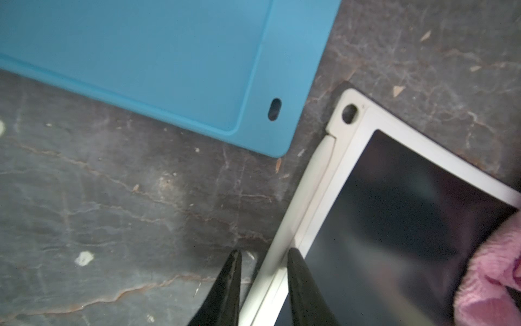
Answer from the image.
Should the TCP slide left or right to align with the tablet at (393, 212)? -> right
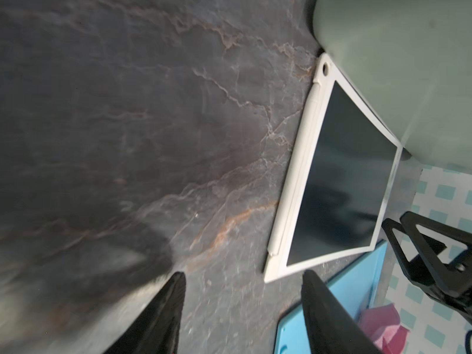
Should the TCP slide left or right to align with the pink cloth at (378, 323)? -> right
